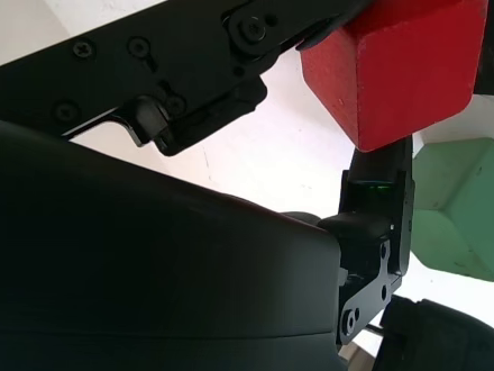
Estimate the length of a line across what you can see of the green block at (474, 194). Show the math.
Actual size ~ 6.6 cm
Opposite edges: (472, 275), (476, 139)
Size in pixels = sqrt((476 - 472)**2 + (275 - 139)**2) = 136 px
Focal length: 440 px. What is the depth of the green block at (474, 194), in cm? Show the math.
Distance from the camera = focal length * actual size / size in pixels = 440 * 6.6 / 136 = 21.4 cm
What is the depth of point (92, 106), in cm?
7.5
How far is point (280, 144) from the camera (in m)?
0.379
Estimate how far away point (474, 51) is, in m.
0.137
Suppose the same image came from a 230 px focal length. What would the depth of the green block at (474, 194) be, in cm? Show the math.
Distance from the camera = focal length * actual size / size in pixels = 230 * 6.6 / 136 = 11.2 cm
